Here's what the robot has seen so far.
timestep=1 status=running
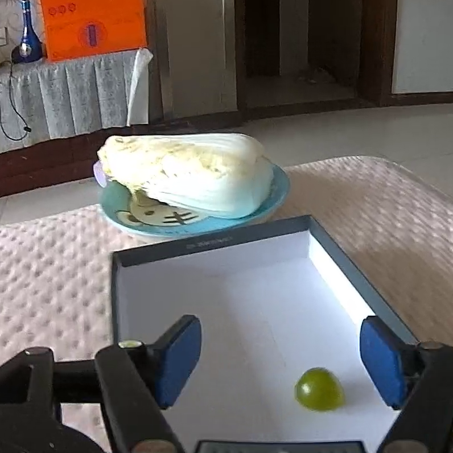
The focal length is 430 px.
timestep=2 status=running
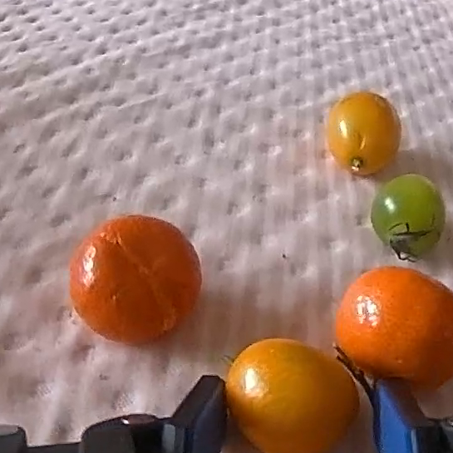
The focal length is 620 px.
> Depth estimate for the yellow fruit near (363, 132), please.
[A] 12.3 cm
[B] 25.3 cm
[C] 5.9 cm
B
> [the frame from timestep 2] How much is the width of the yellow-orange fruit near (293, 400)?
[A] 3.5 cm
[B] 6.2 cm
A
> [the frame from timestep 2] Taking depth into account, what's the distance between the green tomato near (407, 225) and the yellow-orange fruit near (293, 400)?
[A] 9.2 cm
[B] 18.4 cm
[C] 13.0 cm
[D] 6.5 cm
A
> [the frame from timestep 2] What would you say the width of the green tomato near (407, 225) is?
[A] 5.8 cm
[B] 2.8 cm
B
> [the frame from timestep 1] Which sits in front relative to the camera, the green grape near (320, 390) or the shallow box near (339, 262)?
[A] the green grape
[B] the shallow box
A
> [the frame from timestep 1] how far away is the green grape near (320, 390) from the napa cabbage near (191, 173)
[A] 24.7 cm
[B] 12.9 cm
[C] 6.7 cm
A
